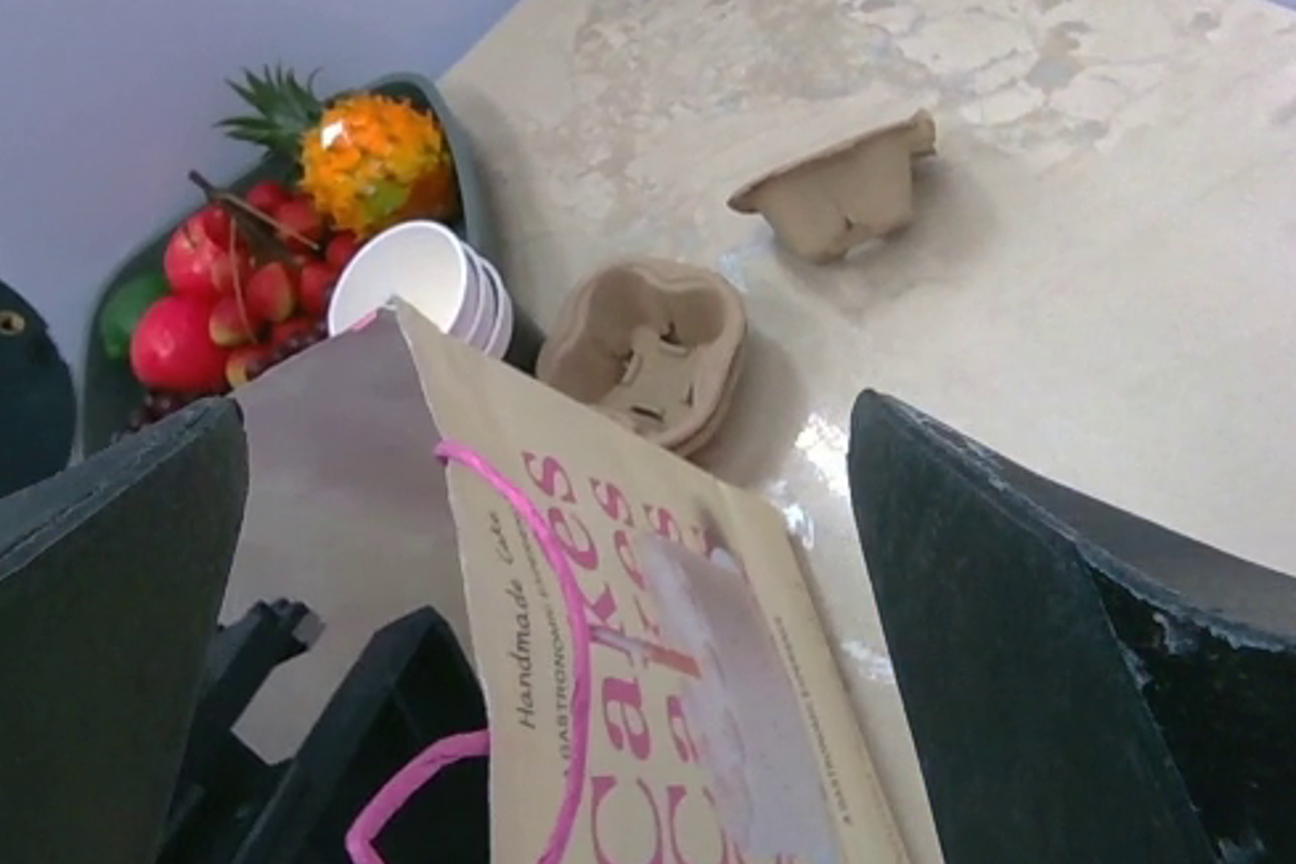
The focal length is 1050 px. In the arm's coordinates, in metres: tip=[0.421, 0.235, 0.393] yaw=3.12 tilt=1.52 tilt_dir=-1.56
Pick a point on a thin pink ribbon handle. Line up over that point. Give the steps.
Thin pink ribbon handle: pixel (465, 746)
Spot straight below the gripper: (1013, 820)
Offset right in the image ≈ -0.086 m
Offset up in the image ≈ -0.014 m (measured parallel to the ground, though from here the point appears above the landing spot)
Image right, in the arm's axes = (cos(yaw), sin(yaw)) = (cos(3.12), sin(3.12)) = (-1.000, 0.022)
Image up, in the arm's axes = (-sin(yaw), cos(yaw)) = (-0.022, -1.000)
Move = offset right * image right + offset up * image up = -0.086 * (-1.000, 0.022) + (-0.014) * (-0.022, -1.000) = (0.086, 0.012) m
Goal = tip + move = (0.421, 0.235) + (0.086, 0.012) = (0.507, 0.247) m
Distance to move = sqrt(0.086^2 + 0.012^2) = 0.087 m
Lined up to begin with (within 0.02 m)? 0.087 >= 0.02, so no
